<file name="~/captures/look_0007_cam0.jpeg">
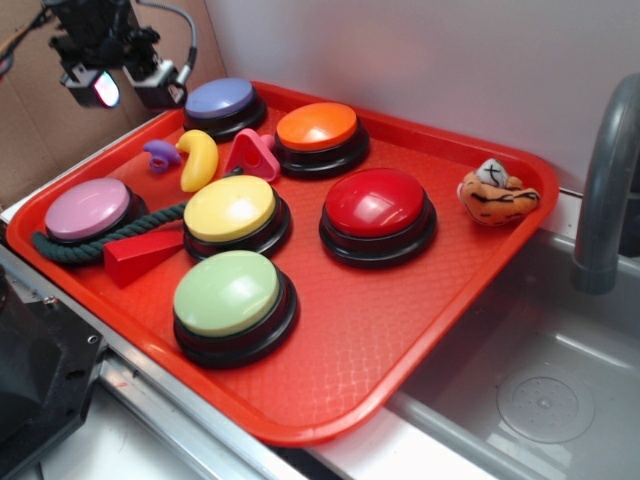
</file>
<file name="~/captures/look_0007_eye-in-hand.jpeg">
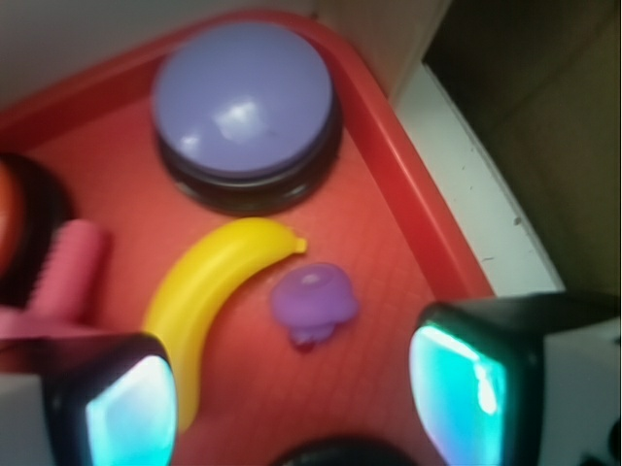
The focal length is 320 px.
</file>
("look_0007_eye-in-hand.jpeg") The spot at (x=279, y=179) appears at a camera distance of 130 mm.
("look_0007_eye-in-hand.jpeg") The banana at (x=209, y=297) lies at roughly 119 mm from the camera.
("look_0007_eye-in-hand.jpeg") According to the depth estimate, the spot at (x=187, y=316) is 115 mm from the camera.
